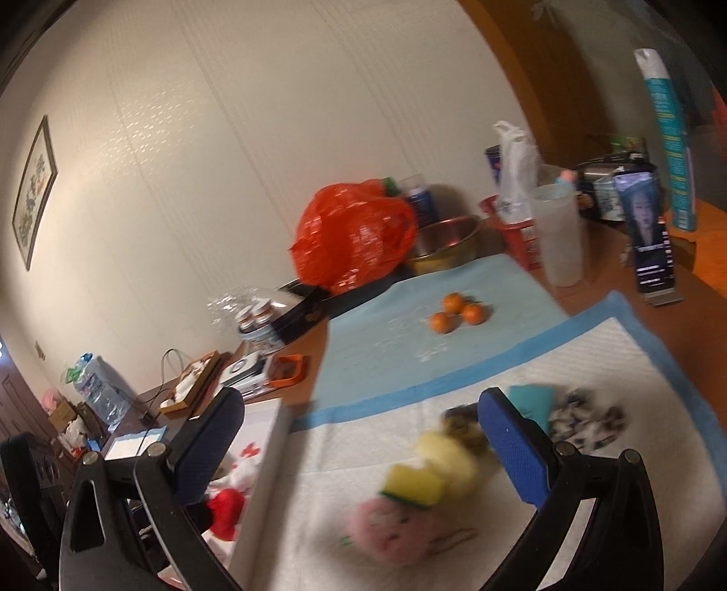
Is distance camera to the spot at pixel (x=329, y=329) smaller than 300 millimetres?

No.

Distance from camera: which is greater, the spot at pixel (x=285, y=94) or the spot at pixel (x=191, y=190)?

The spot at pixel (x=191, y=190).

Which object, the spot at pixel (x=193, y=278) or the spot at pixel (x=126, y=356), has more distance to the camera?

The spot at pixel (x=126, y=356).

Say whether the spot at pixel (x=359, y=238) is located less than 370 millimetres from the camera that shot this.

No.

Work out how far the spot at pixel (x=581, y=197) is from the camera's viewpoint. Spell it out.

Four hundred thirty-three millimetres.

